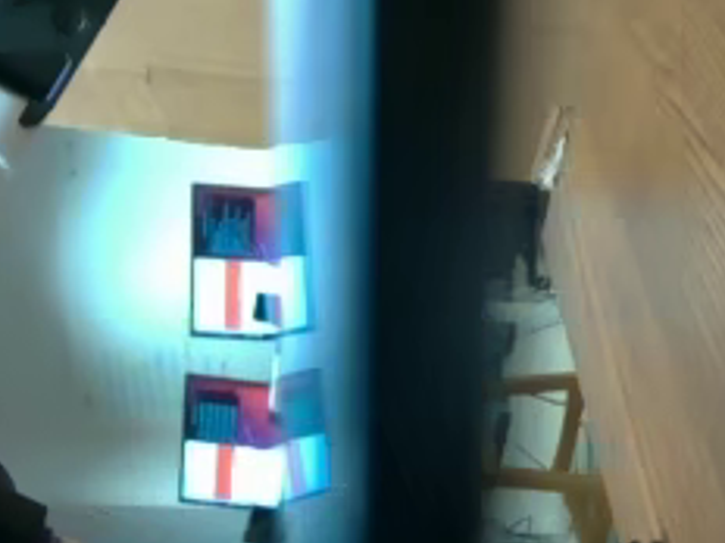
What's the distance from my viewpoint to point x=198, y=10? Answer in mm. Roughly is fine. 823
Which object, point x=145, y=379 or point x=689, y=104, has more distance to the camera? point x=145, y=379
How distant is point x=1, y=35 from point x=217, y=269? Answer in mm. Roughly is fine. 3429
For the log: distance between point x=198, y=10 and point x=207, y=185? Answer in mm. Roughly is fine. 2851
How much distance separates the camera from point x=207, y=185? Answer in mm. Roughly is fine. 3644
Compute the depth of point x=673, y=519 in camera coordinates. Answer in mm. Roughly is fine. 555
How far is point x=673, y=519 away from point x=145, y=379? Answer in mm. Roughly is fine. 3626
